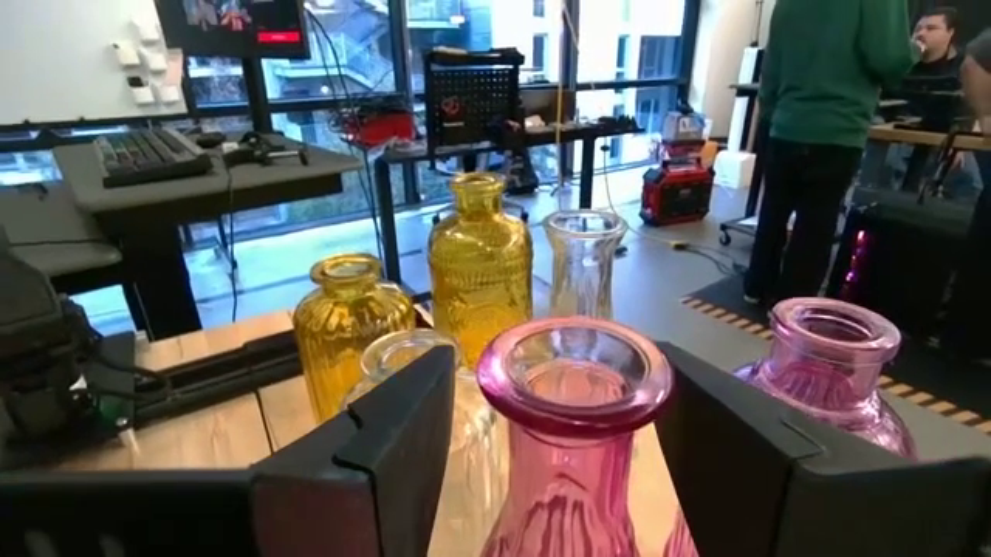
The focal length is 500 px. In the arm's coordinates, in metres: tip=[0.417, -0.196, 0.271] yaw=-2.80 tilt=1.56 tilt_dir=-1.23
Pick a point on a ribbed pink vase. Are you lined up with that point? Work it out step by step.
Ribbed pink vase: at (573, 372)
Spot straight below the gripper: (554, 364)
Offset right in the image ≈ 0.002 m
Offset up in the image ≈ -0.015 m
Image right, in the arm's axes = (cos(yaw), sin(yaw)) = (cos(-2.80), sin(-2.80)) = (-0.942, -0.335)
Image up, in the arm's axes = (-sin(yaw), cos(yaw)) = (0.335, -0.942)
Move = offset right × image right + offset up × image up = 0.002 × (-0.942, -0.335) + (-0.015) × (0.335, -0.942) = (-0.007, 0.013) m
Target = tip + move = (0.417, -0.196) + (-0.007, 0.013) = (0.410, -0.183) m
Distance to move = √((-0.007)² + 0.013²) = 0.015 m
Lined up (within 0.02 m)? 0.015 < 0.02, so yes
